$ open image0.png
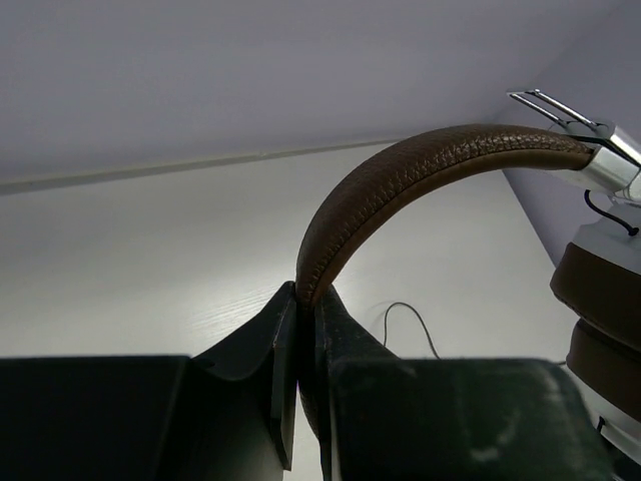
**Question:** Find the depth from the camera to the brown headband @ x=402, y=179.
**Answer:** 11.0 cm

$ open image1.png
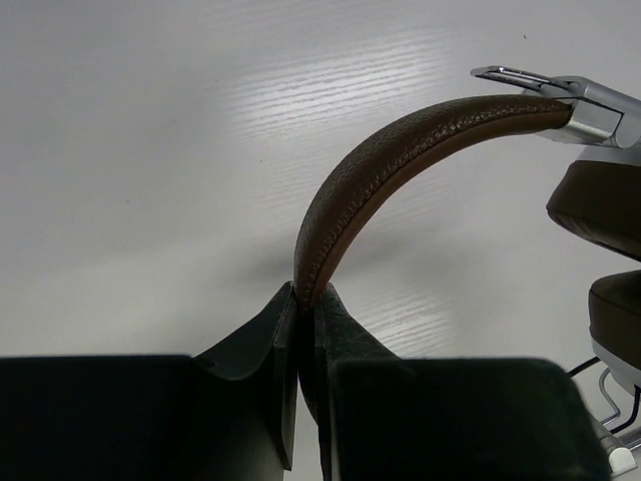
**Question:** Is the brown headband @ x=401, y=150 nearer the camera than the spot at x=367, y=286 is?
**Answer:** yes

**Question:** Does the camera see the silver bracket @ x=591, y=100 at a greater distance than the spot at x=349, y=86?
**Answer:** no

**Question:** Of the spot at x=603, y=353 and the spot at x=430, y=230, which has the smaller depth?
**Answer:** the spot at x=603, y=353

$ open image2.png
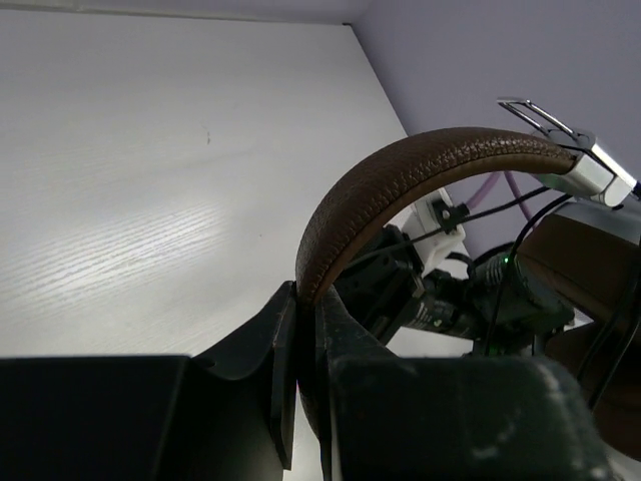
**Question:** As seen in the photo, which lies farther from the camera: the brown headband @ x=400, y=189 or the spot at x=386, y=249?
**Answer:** the spot at x=386, y=249

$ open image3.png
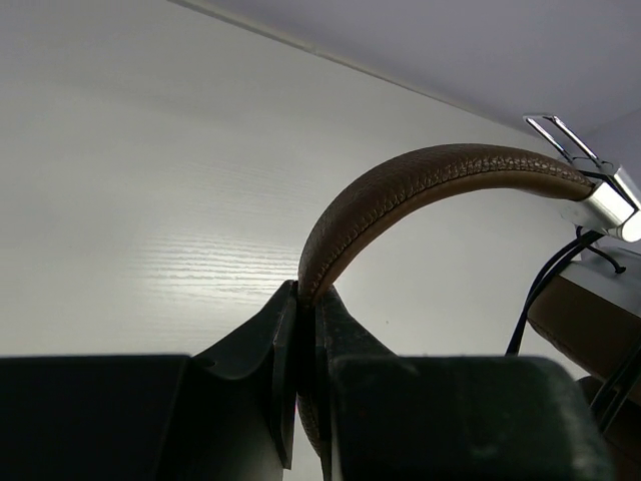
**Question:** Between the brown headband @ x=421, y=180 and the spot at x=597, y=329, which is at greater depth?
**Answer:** the spot at x=597, y=329

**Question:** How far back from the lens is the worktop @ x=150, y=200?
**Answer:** 35.8 cm

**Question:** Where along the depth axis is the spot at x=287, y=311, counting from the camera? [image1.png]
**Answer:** 11.0 cm

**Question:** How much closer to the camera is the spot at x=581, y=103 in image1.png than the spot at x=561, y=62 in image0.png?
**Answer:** 60.9 cm

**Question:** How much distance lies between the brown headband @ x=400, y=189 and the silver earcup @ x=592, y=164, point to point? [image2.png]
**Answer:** 7.4 cm

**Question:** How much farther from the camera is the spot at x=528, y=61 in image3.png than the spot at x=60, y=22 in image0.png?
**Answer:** 18.4 cm

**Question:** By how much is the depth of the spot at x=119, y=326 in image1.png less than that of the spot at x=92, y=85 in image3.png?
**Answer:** 9.9 cm

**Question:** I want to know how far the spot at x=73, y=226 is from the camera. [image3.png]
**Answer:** 32.3 cm

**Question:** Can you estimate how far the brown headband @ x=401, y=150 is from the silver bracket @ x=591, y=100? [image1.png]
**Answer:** 6.1 cm

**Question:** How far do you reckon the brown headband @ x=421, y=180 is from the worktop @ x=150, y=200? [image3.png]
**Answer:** 30.9 cm

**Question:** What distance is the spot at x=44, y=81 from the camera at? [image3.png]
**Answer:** 33.9 cm

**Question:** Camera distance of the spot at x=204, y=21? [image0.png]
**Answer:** 41.4 cm

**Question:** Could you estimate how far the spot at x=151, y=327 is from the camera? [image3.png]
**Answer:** 33.4 cm

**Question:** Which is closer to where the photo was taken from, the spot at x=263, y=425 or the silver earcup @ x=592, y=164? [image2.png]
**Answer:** the spot at x=263, y=425

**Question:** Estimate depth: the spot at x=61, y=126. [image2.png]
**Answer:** 41.9 cm

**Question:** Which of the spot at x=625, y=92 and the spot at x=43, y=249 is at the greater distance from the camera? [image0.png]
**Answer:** the spot at x=625, y=92

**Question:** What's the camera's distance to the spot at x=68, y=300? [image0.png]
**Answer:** 49.7 cm

